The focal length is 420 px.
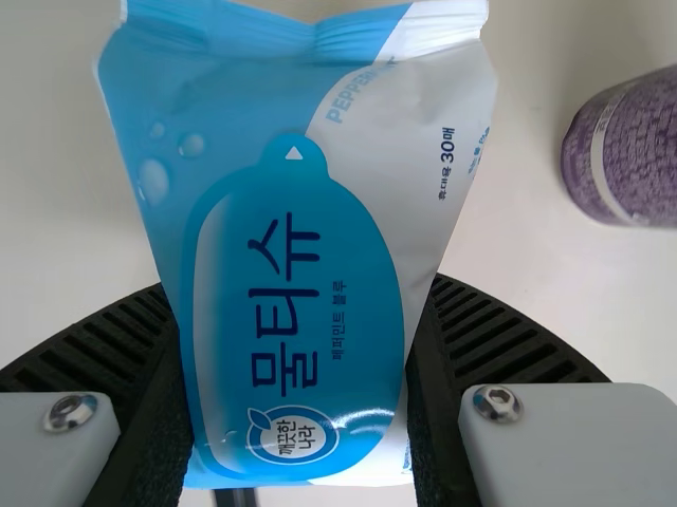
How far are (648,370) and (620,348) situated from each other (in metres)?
0.02

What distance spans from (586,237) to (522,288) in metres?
0.04

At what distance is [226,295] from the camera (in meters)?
0.08

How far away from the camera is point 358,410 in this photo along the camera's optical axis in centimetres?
8.5

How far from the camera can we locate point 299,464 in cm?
8.8

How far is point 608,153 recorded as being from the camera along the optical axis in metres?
0.14

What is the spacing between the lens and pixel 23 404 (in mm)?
61

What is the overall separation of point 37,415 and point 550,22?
0.656 feet

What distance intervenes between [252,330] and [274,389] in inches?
0.52

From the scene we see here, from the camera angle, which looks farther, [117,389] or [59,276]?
[59,276]

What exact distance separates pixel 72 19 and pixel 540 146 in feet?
0.61

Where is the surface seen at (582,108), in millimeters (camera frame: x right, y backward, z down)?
(97, -164, -58)

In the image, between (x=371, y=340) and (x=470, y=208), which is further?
(x=470, y=208)

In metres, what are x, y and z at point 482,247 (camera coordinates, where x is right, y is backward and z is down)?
(0.060, -0.173, -0.002)

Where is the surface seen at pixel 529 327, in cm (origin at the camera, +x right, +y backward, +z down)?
(3.9, -8.5, 1.5)

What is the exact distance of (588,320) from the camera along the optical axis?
0.592 feet

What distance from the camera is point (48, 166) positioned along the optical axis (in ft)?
0.51

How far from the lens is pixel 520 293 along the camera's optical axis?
17.6cm

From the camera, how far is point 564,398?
61 millimetres

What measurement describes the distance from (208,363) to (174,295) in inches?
0.59

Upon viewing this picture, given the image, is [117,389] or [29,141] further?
[29,141]
